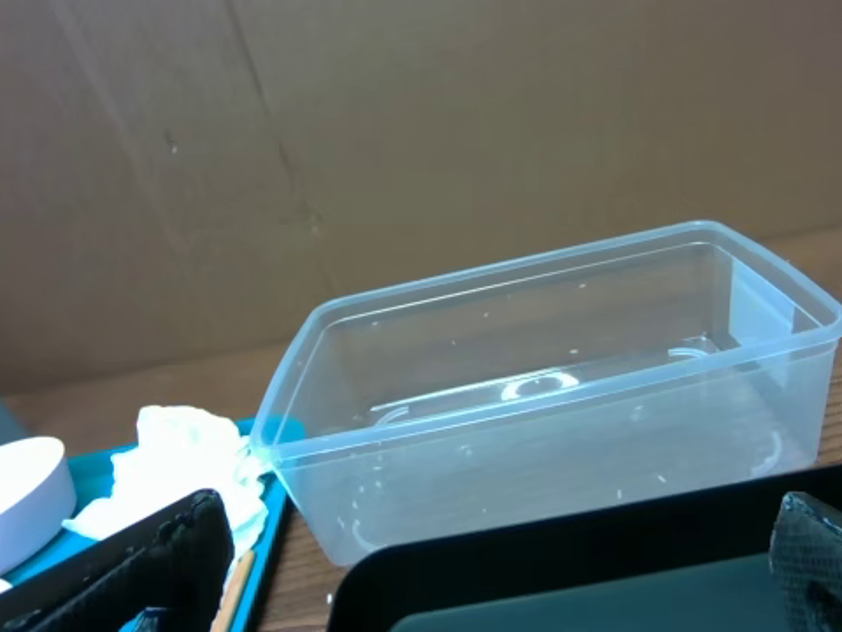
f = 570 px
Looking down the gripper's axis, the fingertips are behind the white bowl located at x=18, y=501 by 0.202 m.
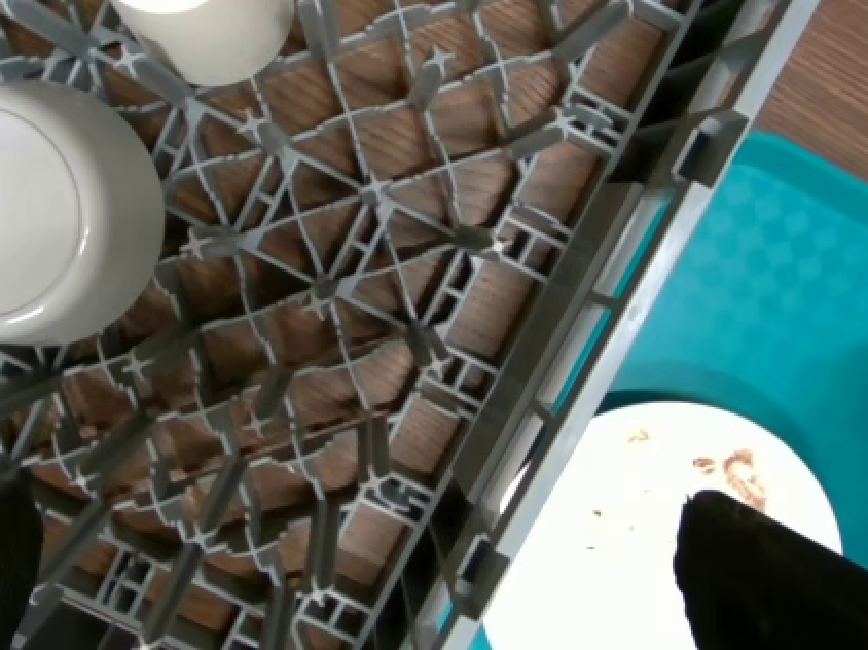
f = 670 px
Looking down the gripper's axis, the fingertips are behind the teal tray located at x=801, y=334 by 0.234 m.
